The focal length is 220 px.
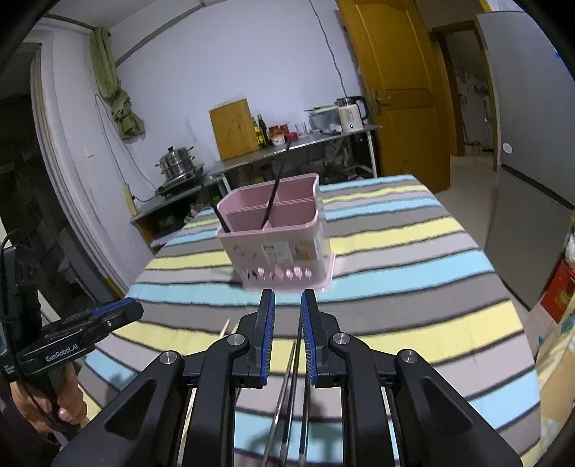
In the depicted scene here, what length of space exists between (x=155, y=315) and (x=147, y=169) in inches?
67.16

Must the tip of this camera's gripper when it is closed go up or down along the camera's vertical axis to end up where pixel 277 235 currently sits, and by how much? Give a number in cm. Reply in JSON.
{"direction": "up", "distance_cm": 4.3}

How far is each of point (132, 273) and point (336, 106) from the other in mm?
1772

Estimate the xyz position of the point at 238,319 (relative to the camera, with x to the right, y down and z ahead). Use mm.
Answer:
(-69, 114, 305)

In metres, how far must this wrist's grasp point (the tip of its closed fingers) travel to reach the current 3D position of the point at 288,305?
0.18

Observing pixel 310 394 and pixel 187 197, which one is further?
pixel 187 197

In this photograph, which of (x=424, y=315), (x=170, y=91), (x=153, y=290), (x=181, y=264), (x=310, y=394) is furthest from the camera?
(x=170, y=91)

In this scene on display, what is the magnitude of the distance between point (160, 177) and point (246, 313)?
1.78 meters

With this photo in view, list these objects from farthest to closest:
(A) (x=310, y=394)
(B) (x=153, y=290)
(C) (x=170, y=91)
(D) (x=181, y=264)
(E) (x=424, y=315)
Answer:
(C) (x=170, y=91) > (D) (x=181, y=264) > (B) (x=153, y=290) > (E) (x=424, y=315) > (A) (x=310, y=394)

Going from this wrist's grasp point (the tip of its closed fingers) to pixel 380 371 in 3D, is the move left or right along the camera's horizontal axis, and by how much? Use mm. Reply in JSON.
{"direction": "right", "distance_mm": 32}

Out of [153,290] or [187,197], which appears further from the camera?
[187,197]

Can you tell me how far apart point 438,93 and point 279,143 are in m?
1.48

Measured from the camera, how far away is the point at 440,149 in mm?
1505

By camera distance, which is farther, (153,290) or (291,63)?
(291,63)

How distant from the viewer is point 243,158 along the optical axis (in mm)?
1434

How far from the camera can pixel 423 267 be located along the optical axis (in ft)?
0.89

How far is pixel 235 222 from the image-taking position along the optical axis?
1.093 ft

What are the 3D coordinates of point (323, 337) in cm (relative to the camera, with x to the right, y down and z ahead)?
(1.4, 3.8, 8.0)

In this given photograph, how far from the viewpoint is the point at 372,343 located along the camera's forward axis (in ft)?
0.71

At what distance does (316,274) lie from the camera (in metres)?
0.30

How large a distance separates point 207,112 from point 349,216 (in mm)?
1586

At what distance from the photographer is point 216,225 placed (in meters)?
0.60

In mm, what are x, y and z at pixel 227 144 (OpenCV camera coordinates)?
(-459, -751, 1569)

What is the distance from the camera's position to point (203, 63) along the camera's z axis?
1.23 metres

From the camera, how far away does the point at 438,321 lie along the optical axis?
20.0 centimetres

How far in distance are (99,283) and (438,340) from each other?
2229mm

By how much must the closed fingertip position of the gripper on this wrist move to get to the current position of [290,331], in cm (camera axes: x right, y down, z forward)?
(0.4, 7.9, 13.7)
